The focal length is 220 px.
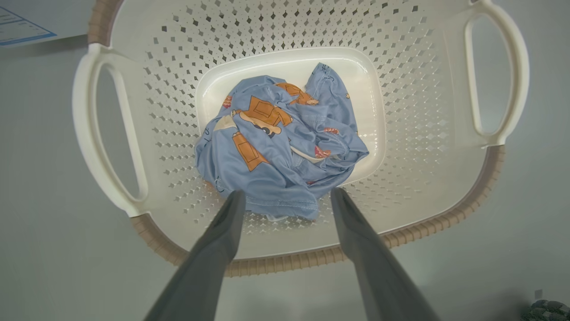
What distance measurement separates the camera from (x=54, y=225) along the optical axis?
23.6 centimetres

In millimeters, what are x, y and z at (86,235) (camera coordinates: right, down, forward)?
(-222, 93, 241)

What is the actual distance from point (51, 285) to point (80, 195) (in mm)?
117

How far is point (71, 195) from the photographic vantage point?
0.23 metres

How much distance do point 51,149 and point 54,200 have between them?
0.06 meters

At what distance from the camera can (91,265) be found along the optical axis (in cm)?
24.6

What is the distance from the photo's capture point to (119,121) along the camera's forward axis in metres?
0.24

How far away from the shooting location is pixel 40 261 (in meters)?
0.24

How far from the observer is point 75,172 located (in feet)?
0.76

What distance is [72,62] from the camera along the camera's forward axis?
0.714 feet

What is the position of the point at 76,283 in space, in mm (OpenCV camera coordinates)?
(-240, 152, 243)

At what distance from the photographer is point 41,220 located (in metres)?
0.23

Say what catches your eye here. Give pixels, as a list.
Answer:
- basket (289, 263)
- clothes (275, 152)

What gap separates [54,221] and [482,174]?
426 mm
